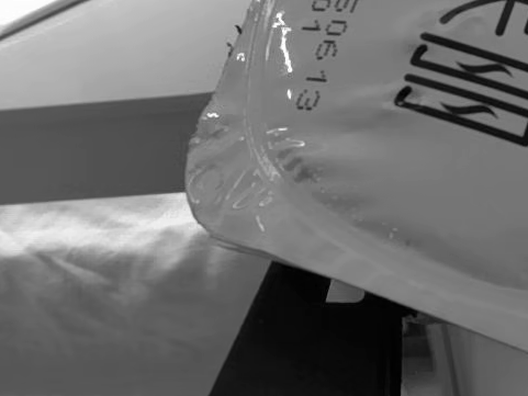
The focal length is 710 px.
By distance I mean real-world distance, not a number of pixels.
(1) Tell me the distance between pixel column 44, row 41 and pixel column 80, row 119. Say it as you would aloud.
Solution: ten centimetres
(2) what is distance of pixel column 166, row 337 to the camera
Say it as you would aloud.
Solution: eighty-nine centimetres
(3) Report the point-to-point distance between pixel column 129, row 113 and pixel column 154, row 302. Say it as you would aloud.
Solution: thirty-nine centimetres
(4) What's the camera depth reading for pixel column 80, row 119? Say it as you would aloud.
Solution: fifty-three centimetres
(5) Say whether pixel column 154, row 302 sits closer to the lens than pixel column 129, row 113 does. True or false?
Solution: false
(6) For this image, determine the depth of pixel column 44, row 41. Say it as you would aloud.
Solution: fifty-nine centimetres
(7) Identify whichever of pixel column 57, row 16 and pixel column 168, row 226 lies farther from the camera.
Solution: pixel column 168, row 226
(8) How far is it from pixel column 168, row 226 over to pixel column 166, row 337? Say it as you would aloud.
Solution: thirteen centimetres
